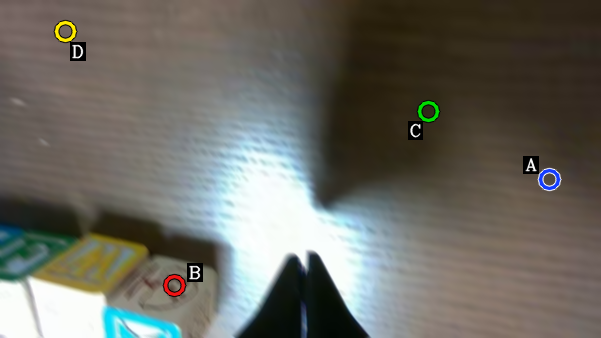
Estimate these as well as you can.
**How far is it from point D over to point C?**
12.8 cm

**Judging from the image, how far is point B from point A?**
13.8 cm

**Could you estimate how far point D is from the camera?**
10.7 cm

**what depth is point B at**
12.0 cm

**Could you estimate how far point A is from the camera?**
9.5 cm

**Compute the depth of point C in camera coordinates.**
9.5 cm

